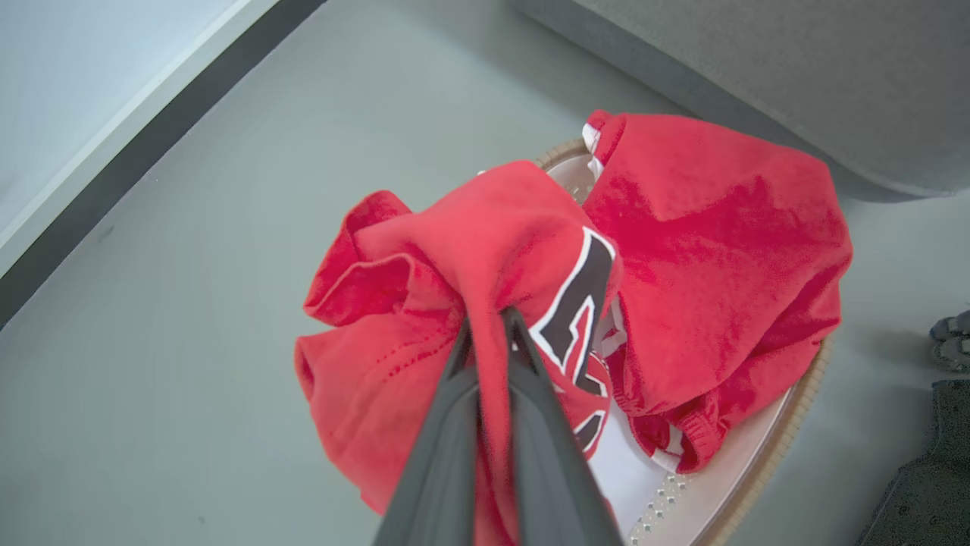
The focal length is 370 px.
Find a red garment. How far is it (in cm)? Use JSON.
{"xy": [712, 203], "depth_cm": 22.6}
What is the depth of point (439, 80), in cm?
47.0
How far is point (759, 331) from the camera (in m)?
0.221
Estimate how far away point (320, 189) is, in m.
0.448
